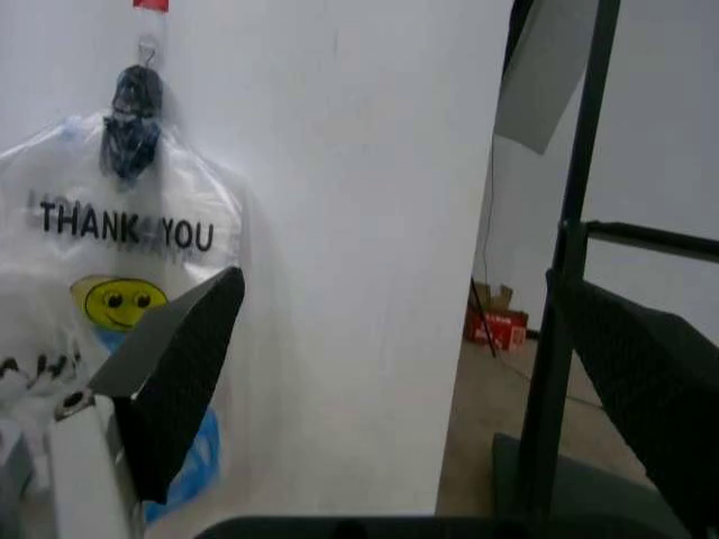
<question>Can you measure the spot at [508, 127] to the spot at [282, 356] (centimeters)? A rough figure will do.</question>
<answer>Approx. 166 cm</answer>
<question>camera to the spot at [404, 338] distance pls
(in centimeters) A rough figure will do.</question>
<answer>Approx. 57 cm</answer>
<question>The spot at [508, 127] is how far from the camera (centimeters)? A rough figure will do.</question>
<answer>Approx. 182 cm</answer>
